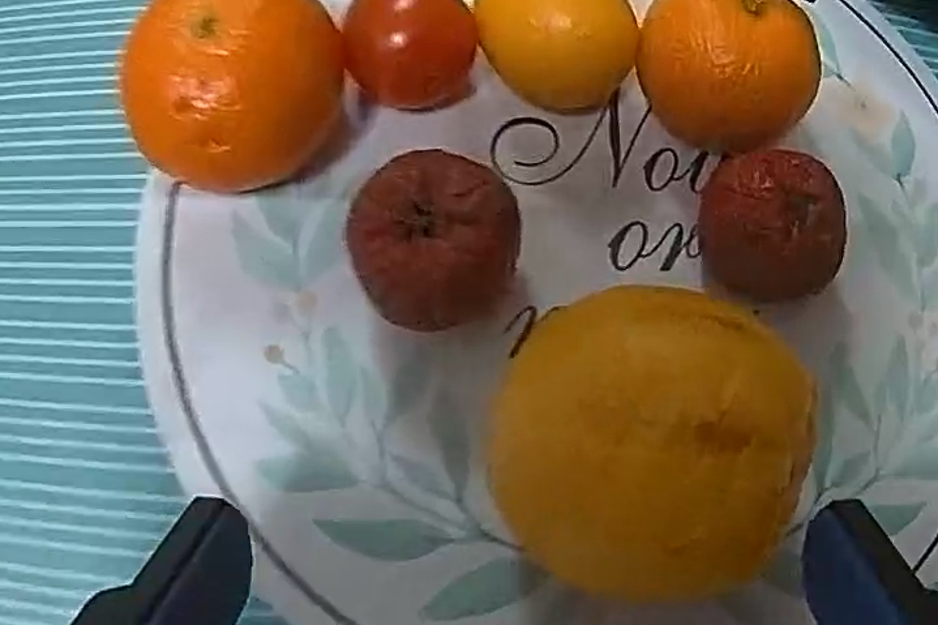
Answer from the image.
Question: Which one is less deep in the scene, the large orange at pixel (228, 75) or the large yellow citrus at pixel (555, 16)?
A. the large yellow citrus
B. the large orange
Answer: B. the large orange

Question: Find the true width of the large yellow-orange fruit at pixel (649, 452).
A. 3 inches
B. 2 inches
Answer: B. 2 inches

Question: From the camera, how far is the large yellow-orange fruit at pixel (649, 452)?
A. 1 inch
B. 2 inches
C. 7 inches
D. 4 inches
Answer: D. 4 inches

